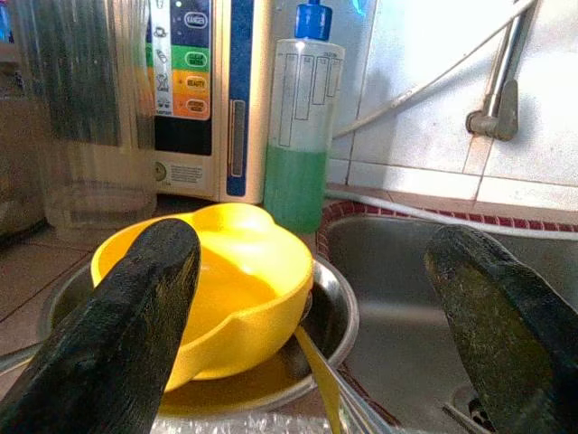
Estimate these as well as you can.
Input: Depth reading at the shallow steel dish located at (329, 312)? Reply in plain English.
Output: Maybe 0.21 m.
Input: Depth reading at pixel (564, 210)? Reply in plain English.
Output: Maybe 0.53 m.
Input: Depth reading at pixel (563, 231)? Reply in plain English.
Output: Maybe 0.45 m.
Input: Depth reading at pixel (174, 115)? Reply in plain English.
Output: Maybe 0.32 m.
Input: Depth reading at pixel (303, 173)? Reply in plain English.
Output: Maybe 0.33 m.
